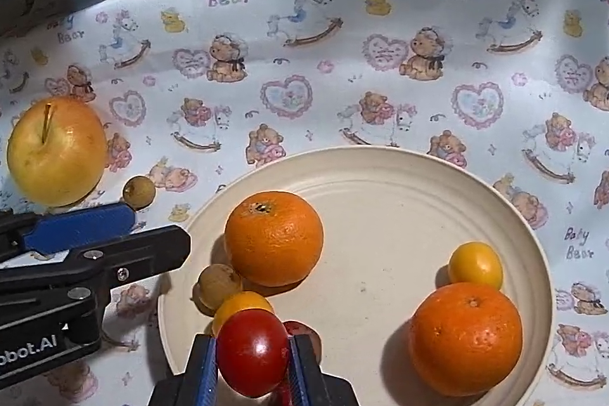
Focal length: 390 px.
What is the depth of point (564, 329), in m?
0.164
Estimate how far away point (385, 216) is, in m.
0.219
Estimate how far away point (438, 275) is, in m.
0.187
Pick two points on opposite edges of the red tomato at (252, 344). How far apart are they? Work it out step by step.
True size ≈ 2.8 cm
Opposite edges: (252, 309), (252, 398)
Size in the image = 398 - 309 = 89 px
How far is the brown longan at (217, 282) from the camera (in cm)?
19.1
